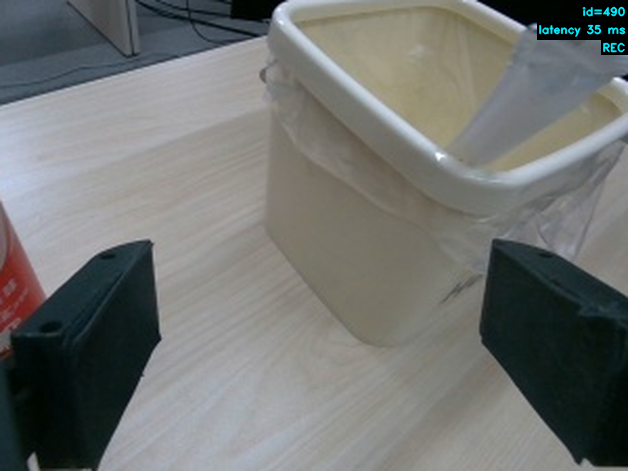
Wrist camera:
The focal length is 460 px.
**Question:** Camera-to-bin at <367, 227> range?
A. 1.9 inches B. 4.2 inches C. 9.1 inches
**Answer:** C

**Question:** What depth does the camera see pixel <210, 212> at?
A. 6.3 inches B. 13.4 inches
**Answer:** B

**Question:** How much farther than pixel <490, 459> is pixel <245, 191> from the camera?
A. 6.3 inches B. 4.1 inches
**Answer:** B

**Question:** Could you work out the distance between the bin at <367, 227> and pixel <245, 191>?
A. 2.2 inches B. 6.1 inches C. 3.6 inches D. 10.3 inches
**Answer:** B

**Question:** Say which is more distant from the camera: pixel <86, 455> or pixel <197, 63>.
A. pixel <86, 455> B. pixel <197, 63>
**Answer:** B

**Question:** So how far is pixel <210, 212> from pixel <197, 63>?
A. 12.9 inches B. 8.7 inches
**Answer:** B

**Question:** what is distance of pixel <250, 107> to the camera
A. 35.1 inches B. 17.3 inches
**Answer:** B

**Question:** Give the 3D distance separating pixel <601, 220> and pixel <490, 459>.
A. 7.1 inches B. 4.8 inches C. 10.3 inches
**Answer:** C

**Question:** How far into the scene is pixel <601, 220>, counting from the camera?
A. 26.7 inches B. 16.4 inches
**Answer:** B

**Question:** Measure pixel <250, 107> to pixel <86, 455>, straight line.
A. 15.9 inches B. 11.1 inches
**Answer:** A

